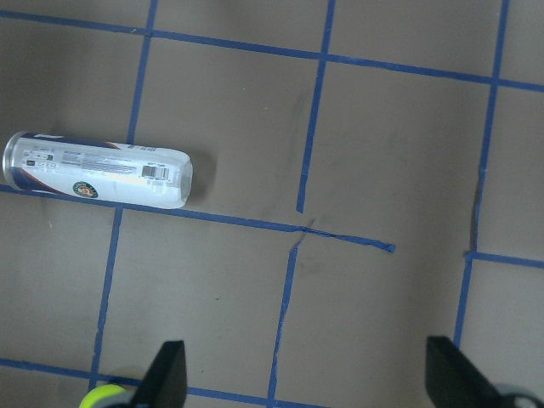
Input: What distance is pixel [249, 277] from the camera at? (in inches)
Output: Around 21.4 inches.
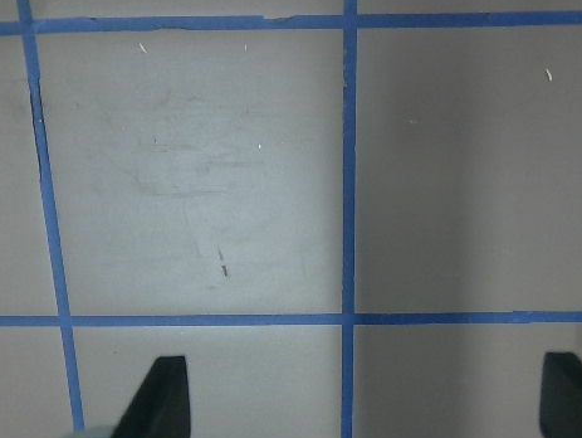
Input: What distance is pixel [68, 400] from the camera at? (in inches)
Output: Around 21.1 inches.
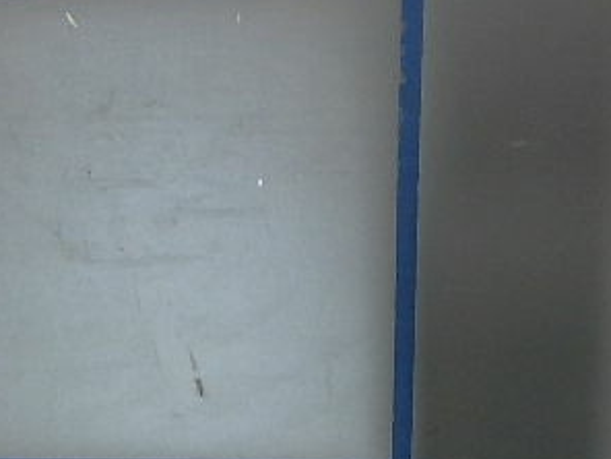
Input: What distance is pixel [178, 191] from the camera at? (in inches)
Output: Around 18.3 inches.
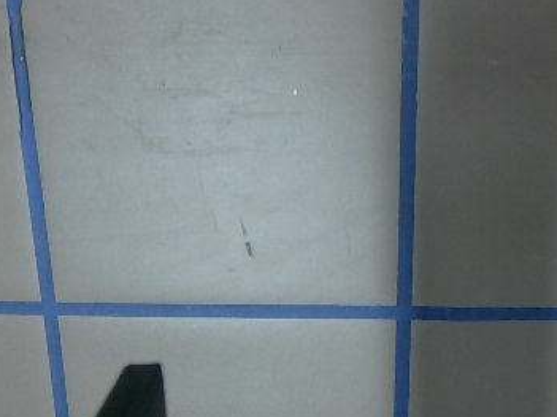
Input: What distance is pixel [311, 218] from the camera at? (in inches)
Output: Around 18.9 inches.
